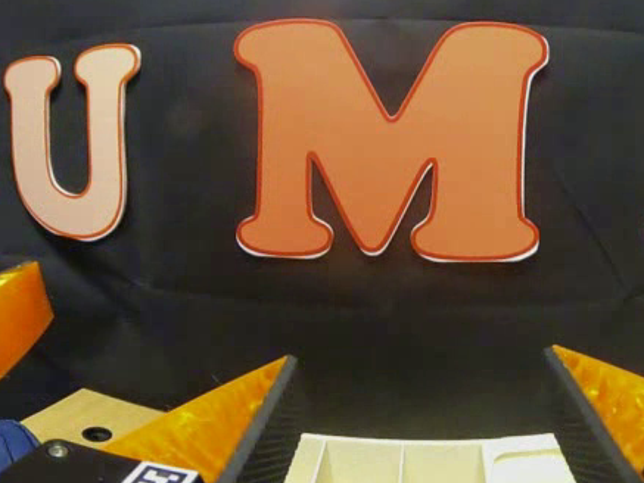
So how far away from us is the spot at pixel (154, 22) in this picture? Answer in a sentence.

The distance from the camera to the spot at pixel (154, 22) is 48.5 centimetres.

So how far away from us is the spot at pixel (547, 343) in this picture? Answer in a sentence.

The distance from the camera to the spot at pixel (547, 343) is 50.3 centimetres.

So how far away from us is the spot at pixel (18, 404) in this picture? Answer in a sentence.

The distance from the camera to the spot at pixel (18, 404) is 73.0 centimetres.

